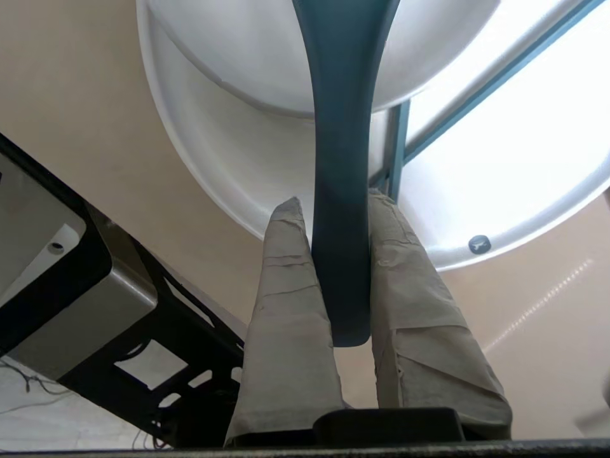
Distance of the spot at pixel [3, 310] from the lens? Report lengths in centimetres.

34.8 centimetres

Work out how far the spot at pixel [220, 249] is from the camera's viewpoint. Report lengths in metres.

0.254 metres

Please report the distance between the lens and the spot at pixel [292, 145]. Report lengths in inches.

8.2 inches

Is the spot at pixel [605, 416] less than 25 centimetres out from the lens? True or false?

false

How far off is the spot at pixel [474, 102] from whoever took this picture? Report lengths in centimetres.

18.9 centimetres

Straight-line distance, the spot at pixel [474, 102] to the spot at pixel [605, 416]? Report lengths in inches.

13.7 inches

